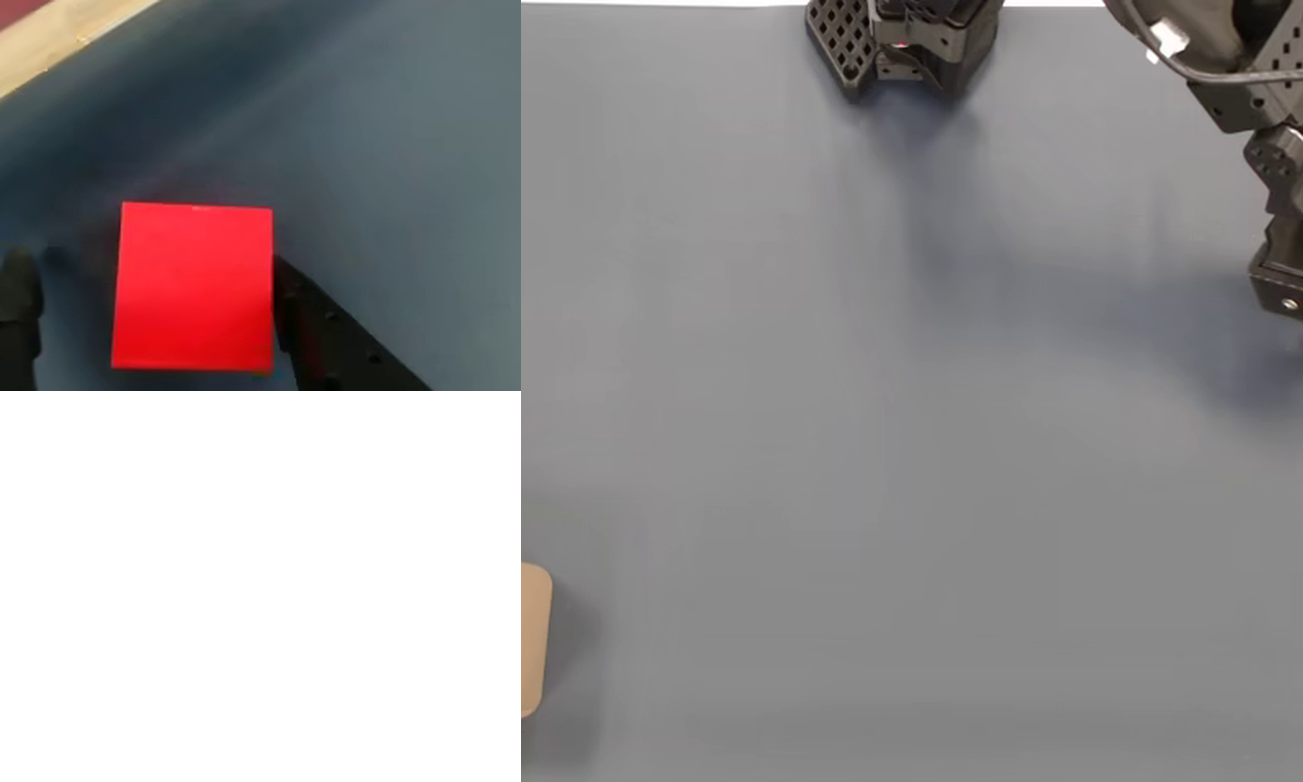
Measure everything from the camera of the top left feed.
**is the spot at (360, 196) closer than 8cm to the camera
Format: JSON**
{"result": false}

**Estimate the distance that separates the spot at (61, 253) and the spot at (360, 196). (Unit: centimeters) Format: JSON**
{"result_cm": 9}

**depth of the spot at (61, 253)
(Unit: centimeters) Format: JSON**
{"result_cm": 13}

